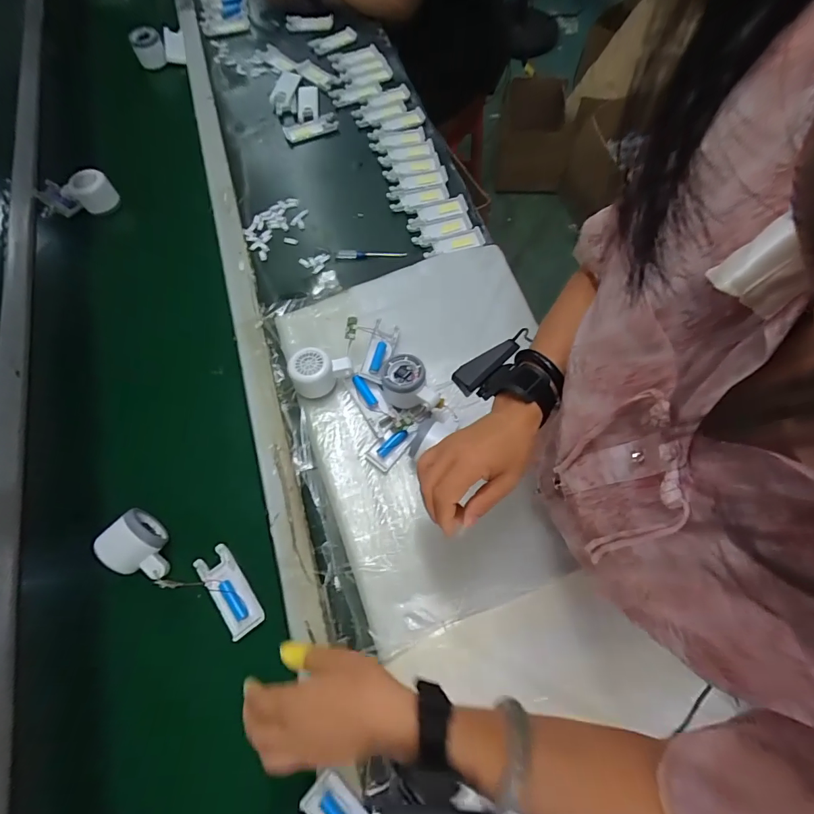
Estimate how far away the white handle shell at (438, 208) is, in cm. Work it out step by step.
Opposite edges: (416, 216), (466, 201)
Physical size across the line of sight ≈ 9.1 cm
Size in the image = sqrt((466 - 416)^2 + (216 - 201)^2) = 52 px
Focal length ≈ 420 px
Distance = focal length * physical size / size in the image = 420 * 9.1 / 52 = 73.5 cm
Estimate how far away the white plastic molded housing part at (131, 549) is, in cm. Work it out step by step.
Opposite edges: (93, 542), (168, 542)
Physical size across the line of sight ≈ 8.8 cm
Size in the image = 168 - 93 = 75 px
Distance = focal length * physical size / size in the image = 420 * 8.8 / 75 = 49.3 cm
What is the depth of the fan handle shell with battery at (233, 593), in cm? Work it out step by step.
Opposite edges: (214, 547), (257, 627)
Physical size across the line of sight ≈ 10.7 cm
Size in the image = sqrt((257 - 214)^2 + (627 - 547)^2) = 91 px
Distance = focal length * physical size / size in the image = 420 * 10.7 / 91 = 49.4 cm
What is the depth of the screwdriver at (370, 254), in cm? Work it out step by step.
Opposite edges: (335, 255), (407, 255)
Physical size across the line of sight ≈ 12.2 cm
Size in the image = 407 - 335 = 72 px
Distance = focal length * physical size / size in the image = 420 * 12.2 / 72 = 71.2 cm
